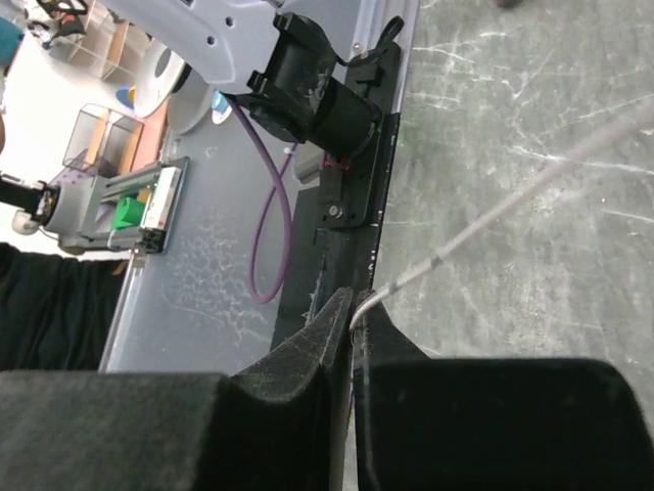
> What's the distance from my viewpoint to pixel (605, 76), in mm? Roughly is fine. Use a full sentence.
The distance between the lens and pixel (605, 76) is 289 mm.
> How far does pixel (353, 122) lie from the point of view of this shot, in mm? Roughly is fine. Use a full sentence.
The estimated depth of pixel (353, 122) from the camera is 410 mm.
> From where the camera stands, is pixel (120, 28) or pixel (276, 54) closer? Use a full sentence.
Between pixel (120, 28) and pixel (276, 54), the one more in the foreground is pixel (276, 54).
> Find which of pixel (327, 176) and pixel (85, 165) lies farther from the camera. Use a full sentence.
Looking at pixel (327, 176) and pixel (85, 165), the one further back is pixel (85, 165).
